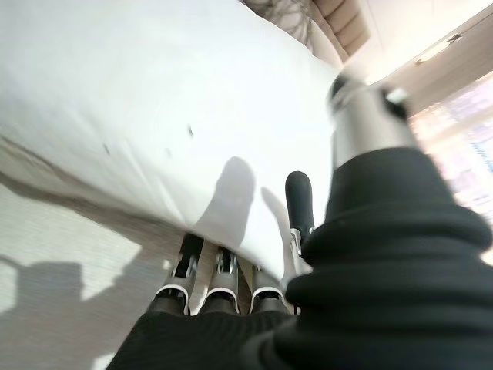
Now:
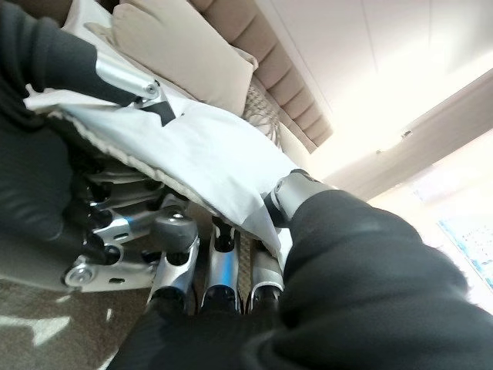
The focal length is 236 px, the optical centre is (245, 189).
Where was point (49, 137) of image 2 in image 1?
out of view
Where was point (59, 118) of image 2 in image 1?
out of view
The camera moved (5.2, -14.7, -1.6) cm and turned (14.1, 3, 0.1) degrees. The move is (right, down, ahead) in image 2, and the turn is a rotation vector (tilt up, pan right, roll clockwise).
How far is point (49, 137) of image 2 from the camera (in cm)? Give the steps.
In image 1: out of view, so can't triangulate
Estimated depth ≈ 10.5 cm
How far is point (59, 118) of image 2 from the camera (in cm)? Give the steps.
In image 1: out of view, so can't triangulate
Estimated depth ≈ 10.6 cm
